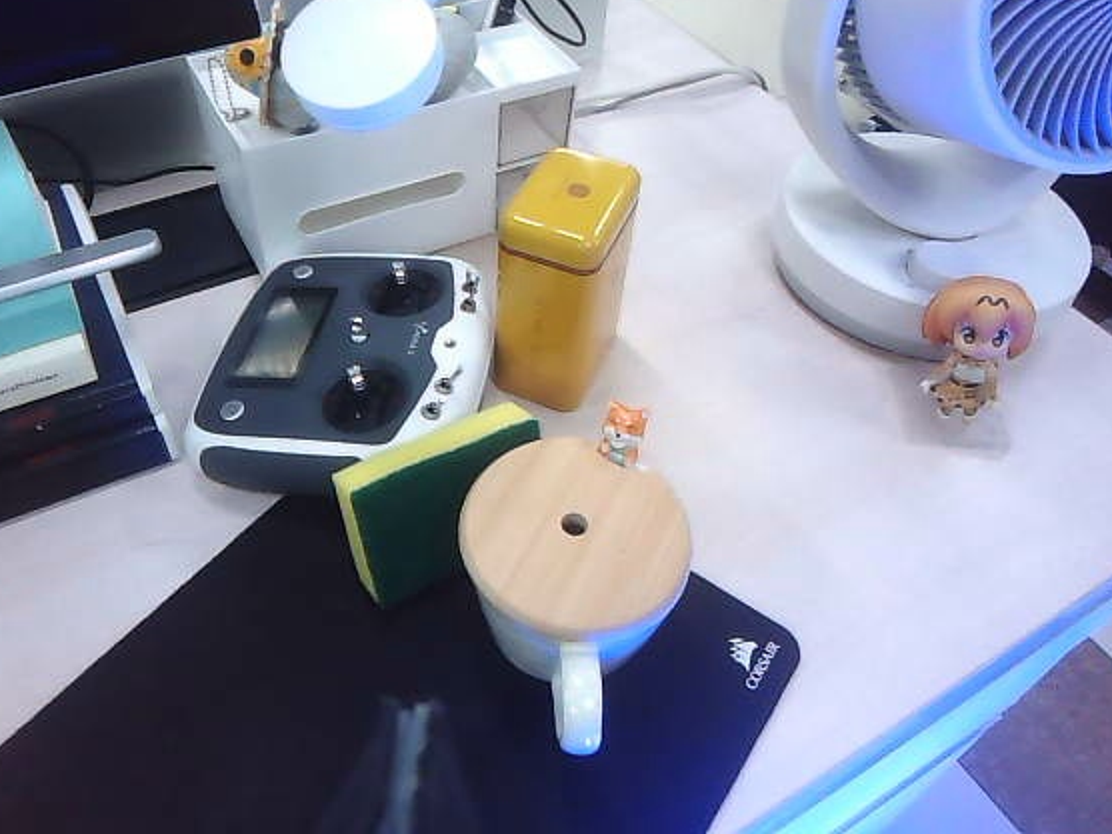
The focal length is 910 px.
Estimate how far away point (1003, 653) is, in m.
0.46
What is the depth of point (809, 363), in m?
0.60
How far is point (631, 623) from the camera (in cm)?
37.8
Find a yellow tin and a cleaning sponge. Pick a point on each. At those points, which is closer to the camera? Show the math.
Yellow tin: at (569, 219), depth: about 48.0 cm
Cleaning sponge: at (399, 495), depth: about 43.6 cm
Compare the depths: 43.6 < 48.0
Closer: cleaning sponge
